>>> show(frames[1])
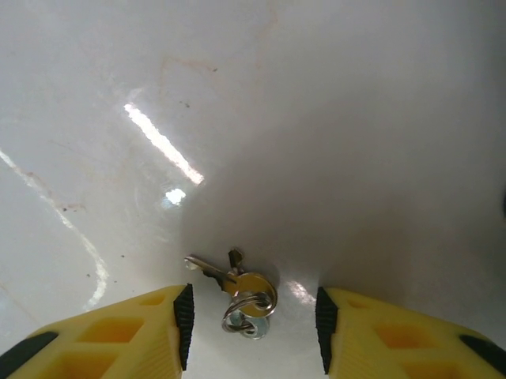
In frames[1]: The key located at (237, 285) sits 0.093 m from the camera.
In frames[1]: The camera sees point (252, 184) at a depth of 0.086 m.
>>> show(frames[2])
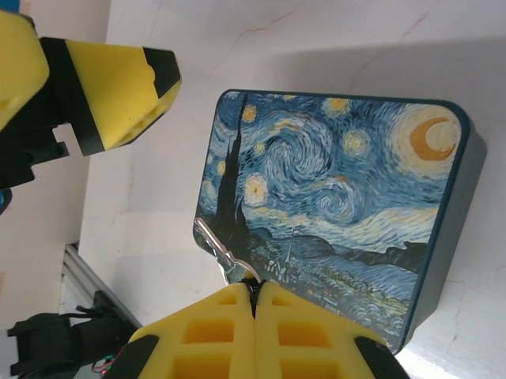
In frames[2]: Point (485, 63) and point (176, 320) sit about 0.227 m from each other.
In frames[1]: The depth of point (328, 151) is 0.079 m.
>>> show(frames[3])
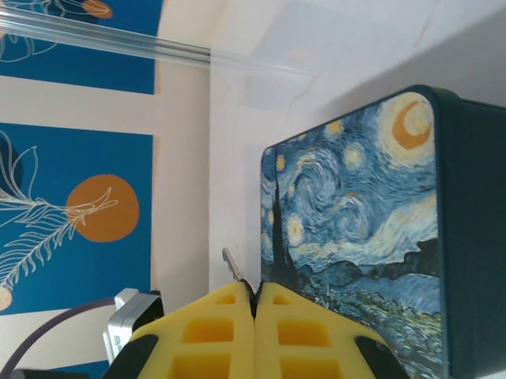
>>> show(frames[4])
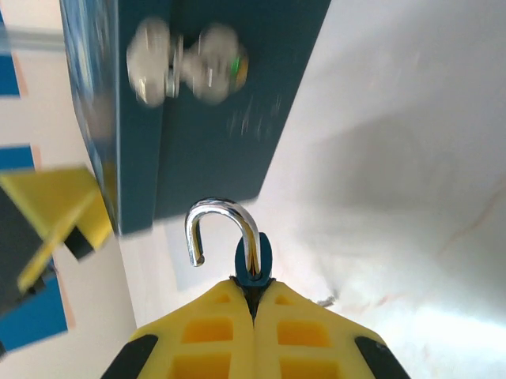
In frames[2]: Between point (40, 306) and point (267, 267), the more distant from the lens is point (40, 306).
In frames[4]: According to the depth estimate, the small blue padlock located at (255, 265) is 0.090 m from the camera.
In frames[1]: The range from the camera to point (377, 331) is 0.070 m.
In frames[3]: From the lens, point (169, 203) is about 0.797 m away.
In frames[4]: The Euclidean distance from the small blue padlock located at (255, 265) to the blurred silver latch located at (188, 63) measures 0.064 m.
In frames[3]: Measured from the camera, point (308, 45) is 0.351 m away.
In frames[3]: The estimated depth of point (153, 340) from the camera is 0.061 m.
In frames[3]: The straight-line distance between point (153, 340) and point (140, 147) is 0.784 m.
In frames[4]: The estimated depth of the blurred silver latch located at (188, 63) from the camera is 0.095 m.
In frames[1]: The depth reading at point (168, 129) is 0.085 m.
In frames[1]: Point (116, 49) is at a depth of 0.081 m.
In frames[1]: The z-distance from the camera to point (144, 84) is 0.082 m.
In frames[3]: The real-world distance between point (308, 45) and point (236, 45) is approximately 0.287 m.
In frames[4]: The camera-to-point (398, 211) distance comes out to 0.103 m.
